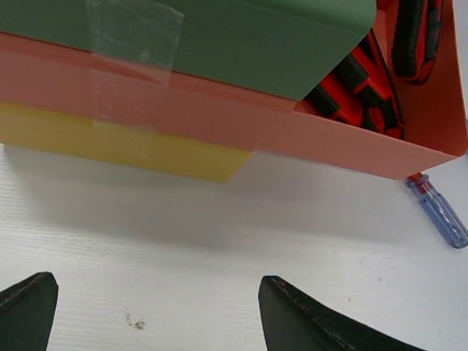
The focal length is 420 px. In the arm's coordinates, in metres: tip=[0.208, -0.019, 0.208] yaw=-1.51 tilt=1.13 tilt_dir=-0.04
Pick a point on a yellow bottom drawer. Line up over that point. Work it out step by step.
Yellow bottom drawer: pixel (23, 126)
Spot straight below the gripper: (115, 313)
Error right in the picture ≈ -0.077 m
Error up in the picture ≈ 0.132 m
Picture right, in the arm's axes = (cos(yaw), sin(yaw)) = (cos(-1.51), sin(-1.51)) = (0.061, -0.998)
Picture up, in the arm's axes = (-sin(yaw), cos(yaw)) = (0.998, 0.061)
Move = error right × picture right + error up × picture up = -0.077 × (0.061, -0.998) + 0.132 × (0.998, 0.061) = (0.127, 0.085) m
New position = tip + move = (0.208, -0.019) + (0.127, 0.085) = (0.335, 0.066) m
Distance to move = √(0.127² + 0.085²) = 0.153 m
Lined up before the move (within 0.02 m)? 0.153 ≥ 0.02, so no
